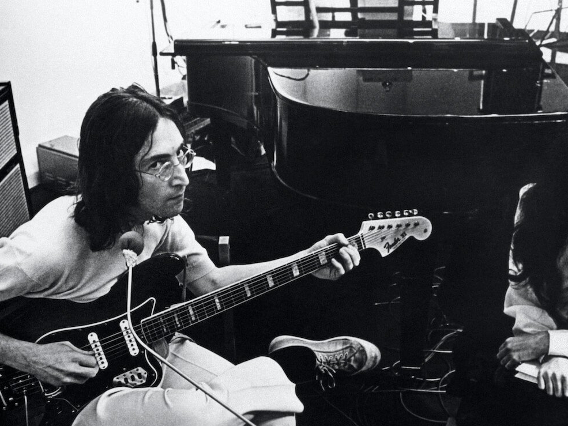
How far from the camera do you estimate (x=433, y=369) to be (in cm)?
157

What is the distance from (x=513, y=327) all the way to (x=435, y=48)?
108 centimetres

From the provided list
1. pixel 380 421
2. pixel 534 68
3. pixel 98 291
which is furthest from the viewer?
pixel 534 68

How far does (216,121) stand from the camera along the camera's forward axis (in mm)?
1945

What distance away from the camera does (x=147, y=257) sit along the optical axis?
4.34ft

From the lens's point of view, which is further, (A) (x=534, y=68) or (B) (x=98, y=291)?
(A) (x=534, y=68)

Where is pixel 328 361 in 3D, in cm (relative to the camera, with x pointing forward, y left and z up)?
(149, -11, -37)

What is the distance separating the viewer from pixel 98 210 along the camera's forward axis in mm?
1262

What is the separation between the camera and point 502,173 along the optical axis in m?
1.55

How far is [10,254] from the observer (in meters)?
1.24

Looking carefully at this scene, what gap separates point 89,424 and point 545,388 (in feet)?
3.32

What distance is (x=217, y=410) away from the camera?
129cm

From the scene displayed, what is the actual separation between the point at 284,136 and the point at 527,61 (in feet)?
2.81

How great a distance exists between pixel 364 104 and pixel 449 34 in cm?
38

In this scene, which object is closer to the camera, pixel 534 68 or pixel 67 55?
pixel 67 55

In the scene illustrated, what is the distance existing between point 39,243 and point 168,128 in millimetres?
362

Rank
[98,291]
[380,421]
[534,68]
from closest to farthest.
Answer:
[98,291], [380,421], [534,68]

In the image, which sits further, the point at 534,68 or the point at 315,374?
the point at 534,68

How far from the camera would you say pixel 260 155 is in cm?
187

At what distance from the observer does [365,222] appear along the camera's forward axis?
143 centimetres

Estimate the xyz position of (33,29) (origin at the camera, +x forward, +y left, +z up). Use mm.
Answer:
(1319, 555, 407)

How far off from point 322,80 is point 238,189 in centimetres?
69

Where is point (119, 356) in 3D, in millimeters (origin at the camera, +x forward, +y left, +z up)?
(1272, 350, -306)
